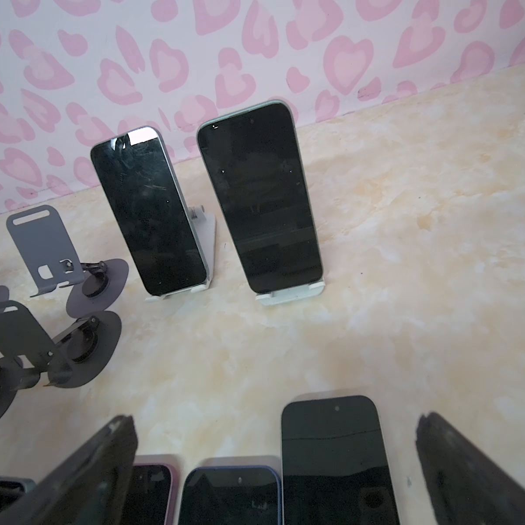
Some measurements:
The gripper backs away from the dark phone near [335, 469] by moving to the left.
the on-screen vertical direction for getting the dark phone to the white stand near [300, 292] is up
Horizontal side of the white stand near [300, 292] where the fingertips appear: left
